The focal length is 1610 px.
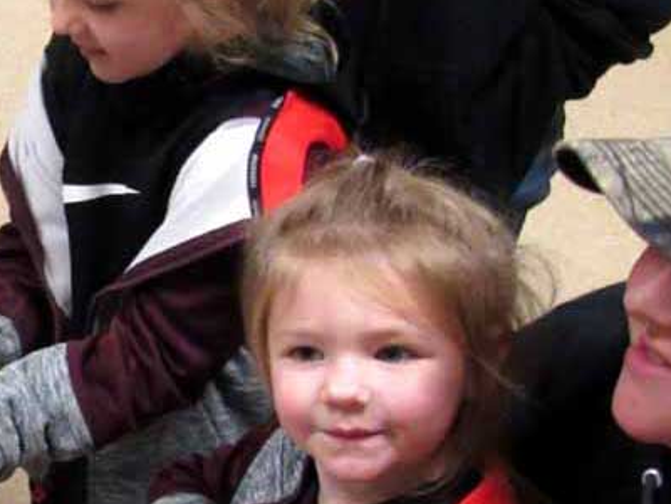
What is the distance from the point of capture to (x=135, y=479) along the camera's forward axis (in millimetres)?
1628

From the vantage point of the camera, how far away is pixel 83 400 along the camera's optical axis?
1.49m

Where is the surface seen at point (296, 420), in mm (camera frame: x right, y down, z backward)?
(-31, 133, -1269)

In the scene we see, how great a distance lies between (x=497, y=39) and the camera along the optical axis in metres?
1.77

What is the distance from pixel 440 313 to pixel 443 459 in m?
0.12

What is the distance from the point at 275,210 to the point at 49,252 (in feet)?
1.35

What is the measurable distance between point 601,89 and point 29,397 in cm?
323

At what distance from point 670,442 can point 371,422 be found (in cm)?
24

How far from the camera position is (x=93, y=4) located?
1475mm

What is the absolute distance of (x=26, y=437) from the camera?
1.50 meters

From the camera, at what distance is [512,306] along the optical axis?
1.31m

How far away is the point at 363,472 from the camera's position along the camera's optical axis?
4.09 ft

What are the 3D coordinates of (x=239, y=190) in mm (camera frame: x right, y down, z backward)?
(-87, -55, -1453)

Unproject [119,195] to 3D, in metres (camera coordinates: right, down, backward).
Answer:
(-0.21, -0.05, -1.55)

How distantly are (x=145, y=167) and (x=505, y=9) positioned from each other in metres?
0.46

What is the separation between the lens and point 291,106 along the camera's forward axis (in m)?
1.52

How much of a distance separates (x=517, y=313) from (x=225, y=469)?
31 cm

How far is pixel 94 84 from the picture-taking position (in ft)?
5.18
